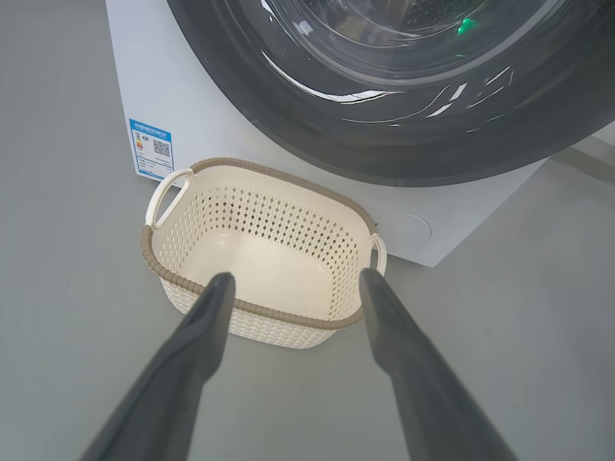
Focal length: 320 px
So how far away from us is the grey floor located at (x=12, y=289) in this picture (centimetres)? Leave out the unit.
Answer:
39.3
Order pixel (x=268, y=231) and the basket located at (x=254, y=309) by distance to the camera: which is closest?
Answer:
basket located at (x=254, y=309)
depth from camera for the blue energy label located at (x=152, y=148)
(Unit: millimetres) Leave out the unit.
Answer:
483
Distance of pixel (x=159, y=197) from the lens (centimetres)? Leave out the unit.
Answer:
36.2
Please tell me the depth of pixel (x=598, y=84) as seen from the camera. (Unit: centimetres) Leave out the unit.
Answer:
27.0
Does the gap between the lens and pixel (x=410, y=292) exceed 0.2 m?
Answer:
yes
